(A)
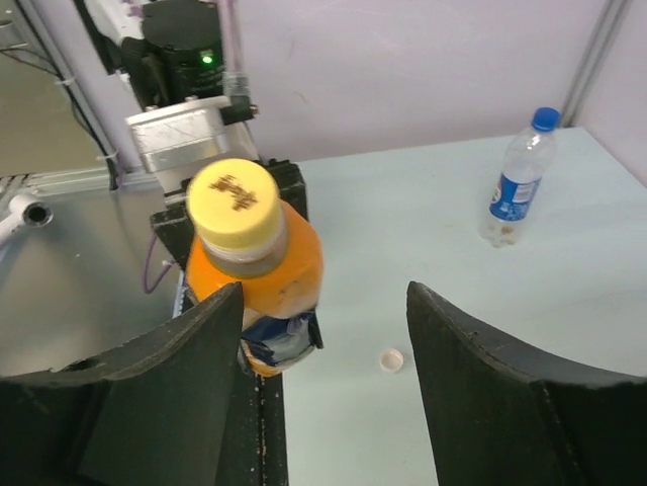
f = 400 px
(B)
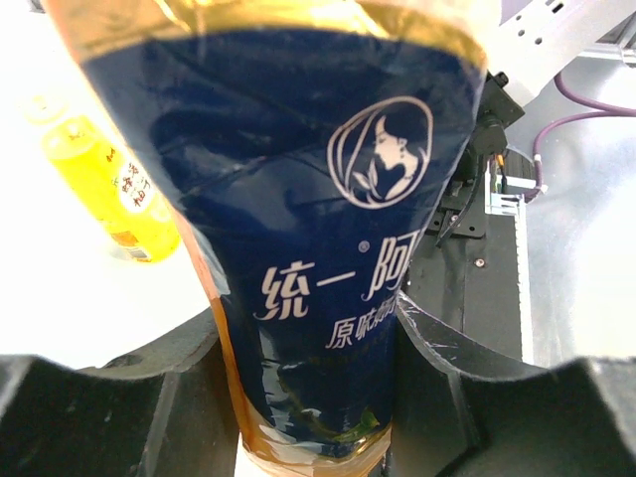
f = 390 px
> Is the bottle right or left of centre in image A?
right
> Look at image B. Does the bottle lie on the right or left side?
left
